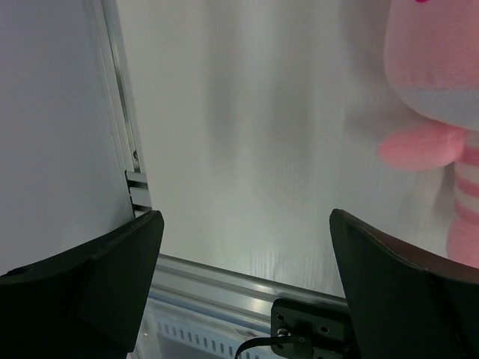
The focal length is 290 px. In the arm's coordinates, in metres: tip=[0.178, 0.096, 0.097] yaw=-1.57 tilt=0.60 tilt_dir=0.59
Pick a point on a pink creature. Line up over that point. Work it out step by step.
Pink creature: pixel (431, 51)
Spot straight below the gripper: (286, 165)
Gap right in the picture ≈ 0.071 m
Gap up in the picture ≈ 0.077 m
Picture right, in the arm's axes = (cos(yaw), sin(yaw)) = (cos(-1.57), sin(-1.57)) = (0.001, -1.000)
Picture up, in the arm's axes = (-sin(yaw), cos(yaw)) = (1.000, 0.001)
Move = gap right · picture right + gap up · picture up = 0.071 · (0.001, -1.000) + 0.077 · (1.000, 0.001) = (0.077, -0.071) m
New position = tip + move = (0.178, 0.096) + (0.077, -0.071) = (0.255, 0.025) m
Length of the move = √(0.077² + (-0.071)²) = 0.105 m
Lined up to begin with (within 0.02 m)? 0.105 ≥ 0.02, so no
